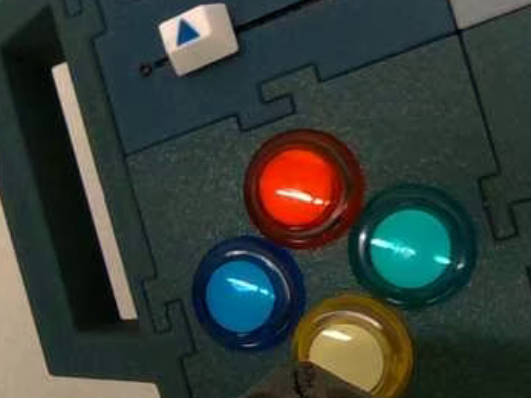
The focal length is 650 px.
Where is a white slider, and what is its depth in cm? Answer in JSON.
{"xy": [199, 35], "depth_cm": 16.8}
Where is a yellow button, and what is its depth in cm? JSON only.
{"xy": [355, 345], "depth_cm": 17.0}
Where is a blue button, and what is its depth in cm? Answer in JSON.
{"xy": [248, 294], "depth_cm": 17.7}
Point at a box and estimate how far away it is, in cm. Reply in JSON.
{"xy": [74, 351], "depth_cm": 20.2}
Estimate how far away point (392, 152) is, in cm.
16.9
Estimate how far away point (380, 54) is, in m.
0.168
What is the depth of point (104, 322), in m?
0.212
